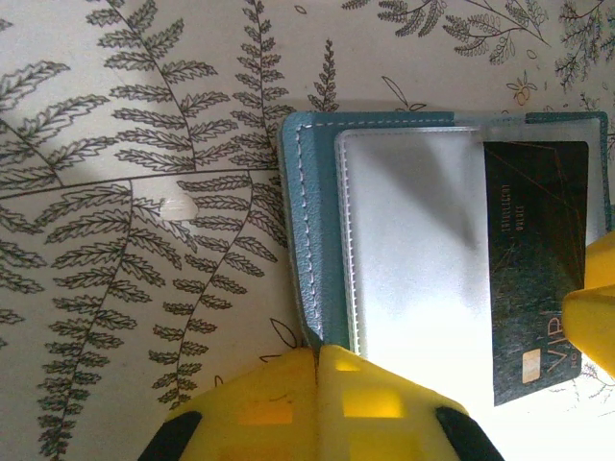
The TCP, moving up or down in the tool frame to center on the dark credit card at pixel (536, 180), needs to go 3.4 centimeters up.
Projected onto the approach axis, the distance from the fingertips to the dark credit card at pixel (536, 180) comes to 4.8 centimeters.
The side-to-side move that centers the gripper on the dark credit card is 7.2 centimeters to the right.
